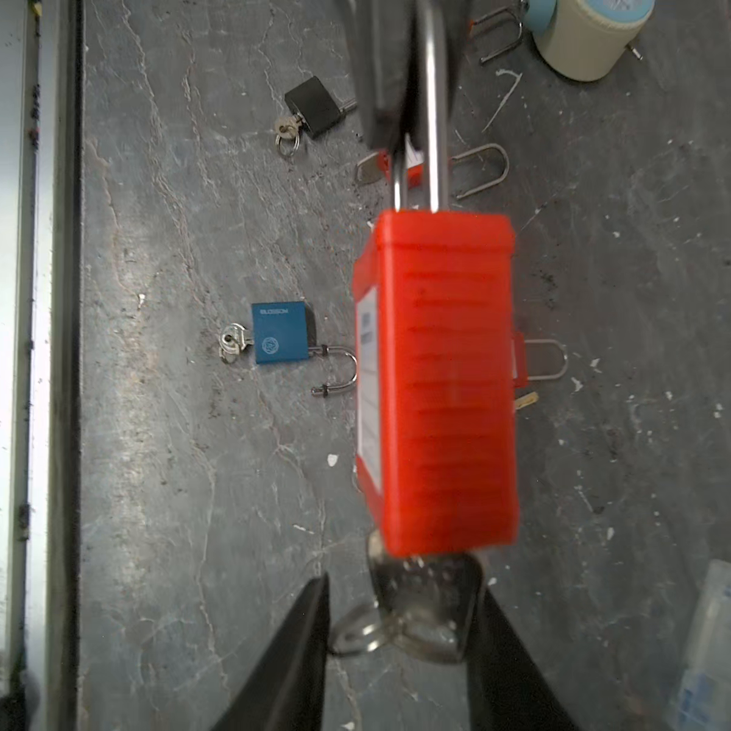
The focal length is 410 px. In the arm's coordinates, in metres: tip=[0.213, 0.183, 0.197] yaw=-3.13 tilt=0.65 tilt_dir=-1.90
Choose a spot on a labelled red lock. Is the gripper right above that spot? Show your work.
Labelled red lock: at (432, 267)
Where the gripper would land: (393, 599)
Error right in the image ≈ -0.005 m (as if seen from straight overhead; perspective puts the point's pixel right of the landing spot)
Error up in the image ≈ 0.057 m
Image right, in the arm's axes = (cos(yaw), sin(yaw)) = (cos(-3.13), sin(-3.13)) = (-1.000, -0.012)
Image up, in the arm's axes = (-sin(yaw), cos(yaw)) = (0.012, -1.000)
Move = error right × image right + error up × image up = -0.005 × (-1.000, -0.012) + 0.057 × (0.012, -1.000) = (0.006, -0.057) m
New position = tip + move = (0.213, 0.183) + (0.006, -0.057) = (0.219, 0.126) m
Distance to move = √(0.006² + (-0.057)²) = 0.057 m
Lined up (within 0.02 m)? 0.057 ≥ 0.02, so no
